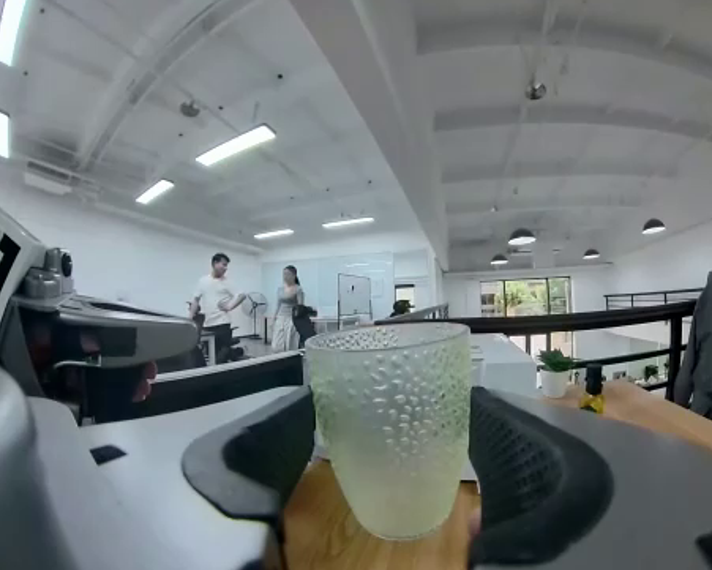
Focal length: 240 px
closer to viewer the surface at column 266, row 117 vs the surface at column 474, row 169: The surface at column 266, row 117.
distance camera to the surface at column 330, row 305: 7.9 meters.
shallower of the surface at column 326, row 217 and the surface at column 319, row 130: The surface at column 319, row 130.
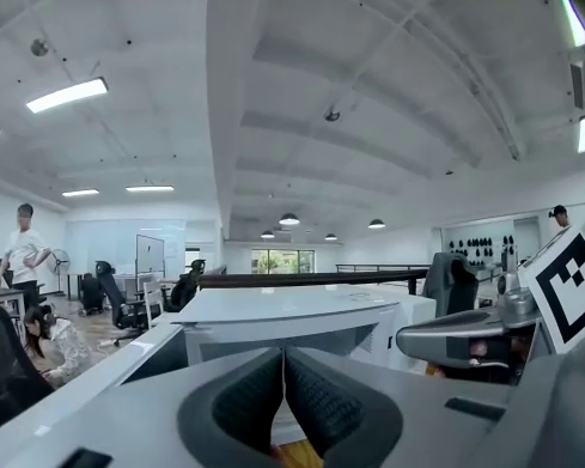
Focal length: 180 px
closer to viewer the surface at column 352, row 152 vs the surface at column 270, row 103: The surface at column 270, row 103.
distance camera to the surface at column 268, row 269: 7.7 meters.
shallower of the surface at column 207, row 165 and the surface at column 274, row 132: The surface at column 274, row 132.
